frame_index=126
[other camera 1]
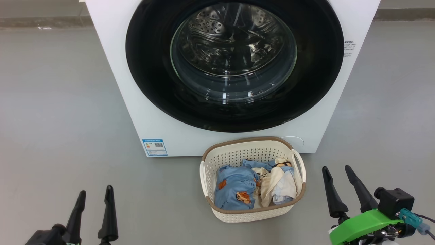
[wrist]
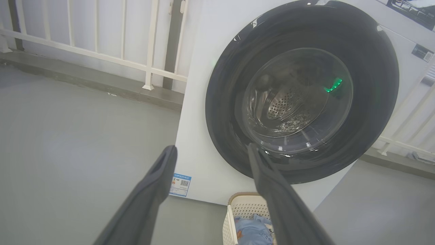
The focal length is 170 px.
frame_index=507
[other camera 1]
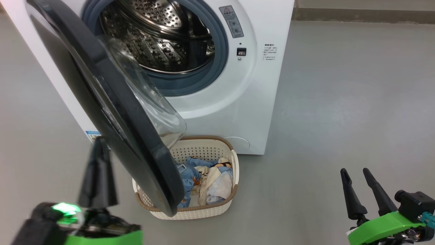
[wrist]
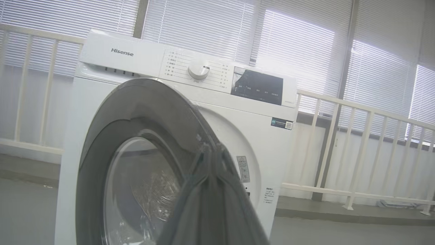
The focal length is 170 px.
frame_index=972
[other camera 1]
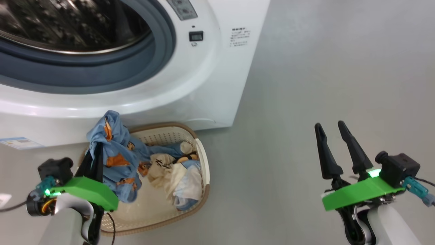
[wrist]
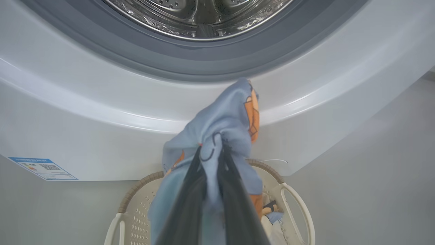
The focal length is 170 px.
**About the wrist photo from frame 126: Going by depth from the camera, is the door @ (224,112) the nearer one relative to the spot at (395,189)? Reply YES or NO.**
YES.

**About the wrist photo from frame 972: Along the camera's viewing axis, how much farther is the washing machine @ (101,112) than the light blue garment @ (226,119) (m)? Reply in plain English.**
Just about 0.112 meters.

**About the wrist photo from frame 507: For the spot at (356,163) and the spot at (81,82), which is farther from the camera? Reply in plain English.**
The more distant is the spot at (356,163).

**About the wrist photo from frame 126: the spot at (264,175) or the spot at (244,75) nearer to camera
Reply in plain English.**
That's the spot at (264,175).

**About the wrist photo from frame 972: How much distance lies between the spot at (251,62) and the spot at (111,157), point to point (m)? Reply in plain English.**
Looks like 0.270 meters.

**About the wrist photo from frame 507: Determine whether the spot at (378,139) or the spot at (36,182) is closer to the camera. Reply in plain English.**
That's the spot at (36,182).

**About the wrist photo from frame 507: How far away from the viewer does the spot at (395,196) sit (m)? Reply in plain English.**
It's roughly 1.769 meters from the lens.

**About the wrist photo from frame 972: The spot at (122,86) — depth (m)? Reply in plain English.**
The camera is 0.190 meters from the spot at (122,86).

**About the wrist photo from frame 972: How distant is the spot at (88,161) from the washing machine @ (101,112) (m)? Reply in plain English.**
They're about 0.139 meters apart.

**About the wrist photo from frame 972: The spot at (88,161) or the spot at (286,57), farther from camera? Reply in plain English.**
The spot at (88,161).

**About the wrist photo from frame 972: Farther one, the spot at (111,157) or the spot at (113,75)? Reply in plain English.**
Farther: the spot at (111,157)

